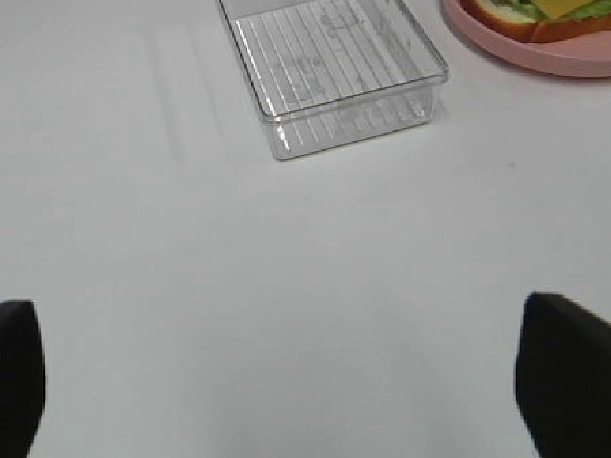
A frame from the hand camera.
Operator: Which would the camera see as farther away: the surface at (14, 8) or the surface at (48, 169)?
Robot: the surface at (14, 8)
Operator: Checking: how far is the surface at (99, 306) from my camera right now in centimeters? Roughly is fine.
Robot: 41 centimeters
Operator: I'd like the distance from the camera to the surface at (395, 309). I need it in centimeters. Roughly is fine.
Robot: 40 centimeters
Operator: Tell me how far into the scene the surface at (408, 86) sits, measured from the camera. I need it in centimeters. Roughly is fine.
Robot: 45 centimeters
Operator: What distance separates the surface at (421, 257) from the camera in centimeters? Roughly is fine.
Robot: 42 centimeters
Operator: What's the depth of the surface at (566, 167) in this frame in centimeters? Roughly is fine.
Robot: 46 centimeters
Operator: Any idea how far the surface at (421, 257) is from the surface at (395, 309) in centimeters? Roughly is fine.
Robot: 4 centimeters
